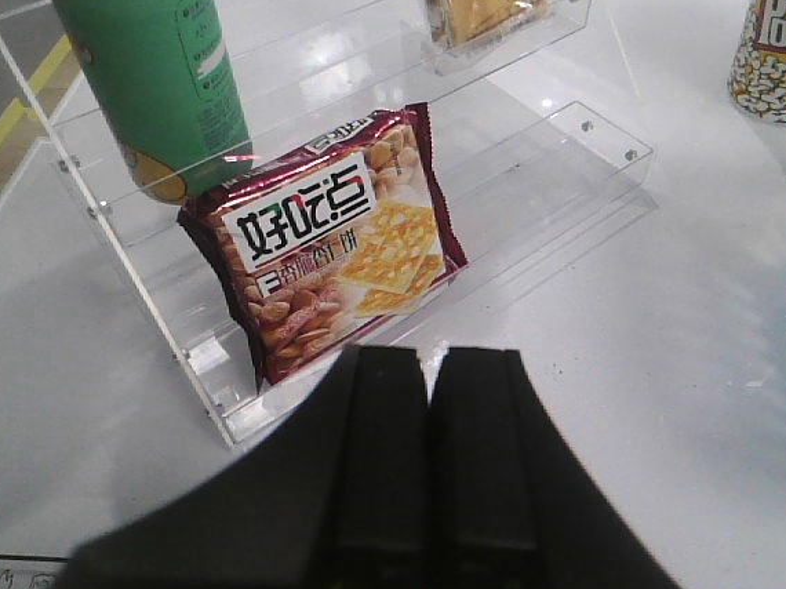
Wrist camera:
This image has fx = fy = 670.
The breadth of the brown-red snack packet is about fourteen centimetres.
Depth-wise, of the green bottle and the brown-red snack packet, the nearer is the green bottle.
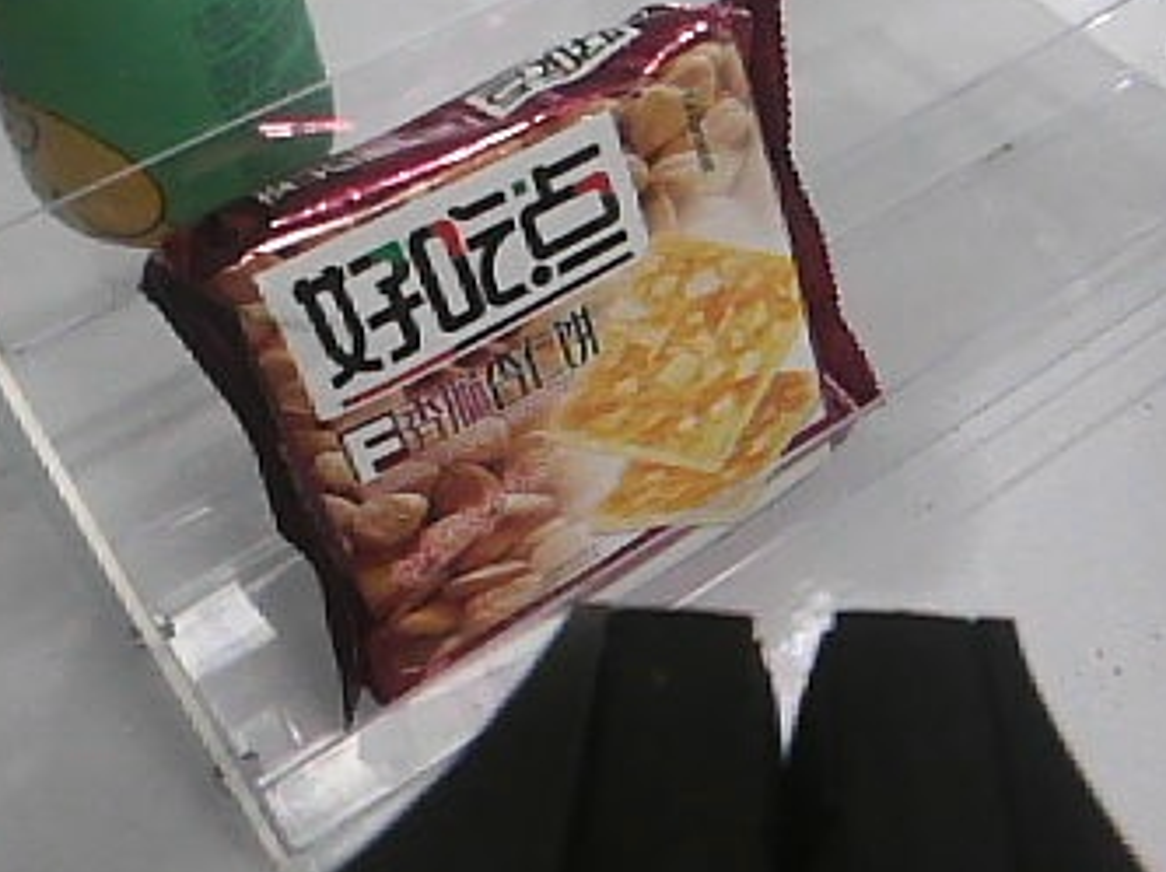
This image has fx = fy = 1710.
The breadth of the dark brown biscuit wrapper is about fourteen centimetres.
